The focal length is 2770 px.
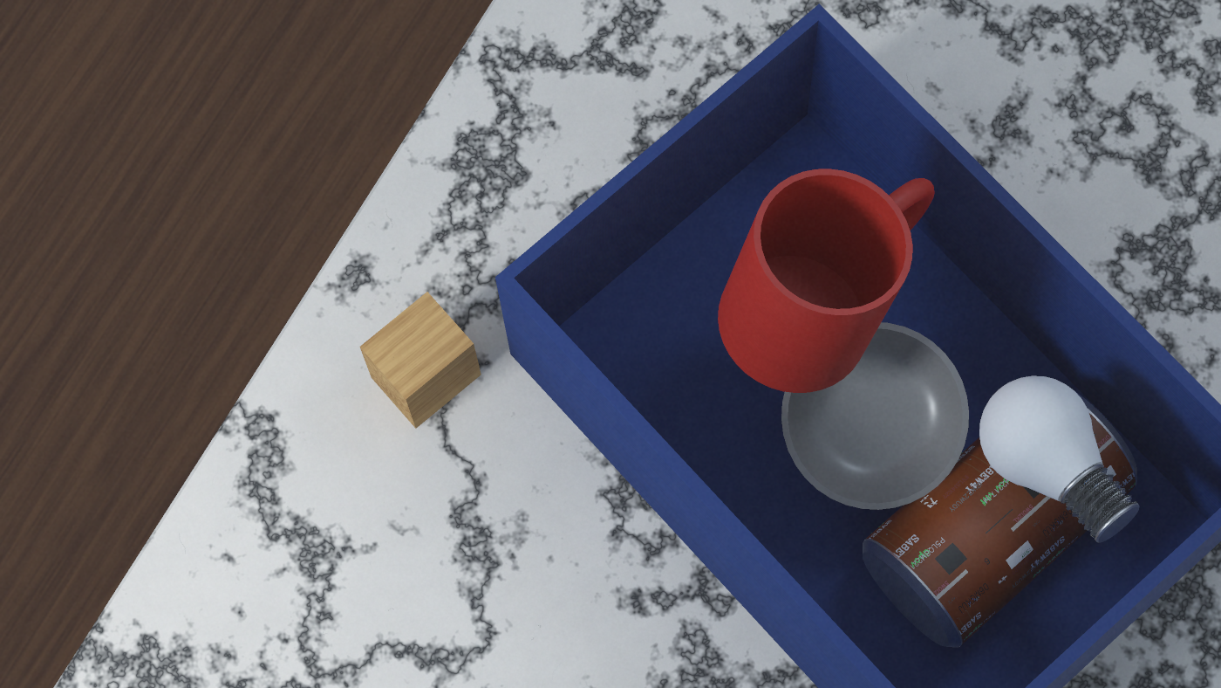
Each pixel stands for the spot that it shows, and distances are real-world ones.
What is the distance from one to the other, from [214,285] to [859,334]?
0.98m

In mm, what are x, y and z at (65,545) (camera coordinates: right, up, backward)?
(-403, -149, -2048)

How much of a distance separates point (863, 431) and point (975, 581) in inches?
3.60

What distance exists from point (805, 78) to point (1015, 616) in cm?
27.8

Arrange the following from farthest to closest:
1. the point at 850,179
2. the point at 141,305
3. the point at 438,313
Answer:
the point at 141,305 > the point at 438,313 > the point at 850,179

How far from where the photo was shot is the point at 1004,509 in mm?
1268

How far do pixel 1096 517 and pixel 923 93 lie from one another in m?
0.27

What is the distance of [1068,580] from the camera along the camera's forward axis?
4.346ft

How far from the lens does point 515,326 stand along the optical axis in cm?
130.0

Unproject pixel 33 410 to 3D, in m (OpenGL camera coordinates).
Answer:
(-0.433, -0.050, -2.080)

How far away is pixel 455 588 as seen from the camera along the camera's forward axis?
4.376 ft

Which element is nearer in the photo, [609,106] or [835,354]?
[835,354]

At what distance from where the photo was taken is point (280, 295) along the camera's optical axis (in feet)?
6.90

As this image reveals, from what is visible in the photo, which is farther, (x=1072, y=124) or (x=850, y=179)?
(x=1072, y=124)

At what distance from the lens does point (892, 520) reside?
1.29 metres

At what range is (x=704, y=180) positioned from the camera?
4.444ft

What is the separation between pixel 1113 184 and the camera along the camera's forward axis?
1387 mm

